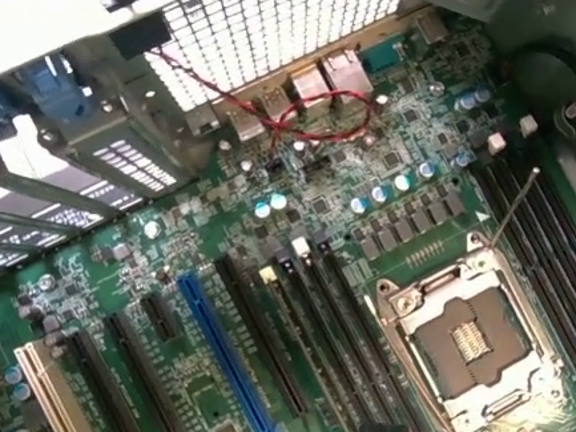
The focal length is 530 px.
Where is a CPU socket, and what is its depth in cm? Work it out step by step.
Position in the image: (466, 334)
Edges: (432, 274), (509, 411)
Apparent span = √((509 − 432)² + (411 − 274)²) = 157 px
Real span ≈ 8.3 cm
Distance = focal length × real span ÷ apparent span = 530 × 8.3 ÷ 157 = 28.0 cm
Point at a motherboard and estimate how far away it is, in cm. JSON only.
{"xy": [202, 348], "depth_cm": 26.9}
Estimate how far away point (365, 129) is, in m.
0.282
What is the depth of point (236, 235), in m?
0.274
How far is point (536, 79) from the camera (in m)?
0.271
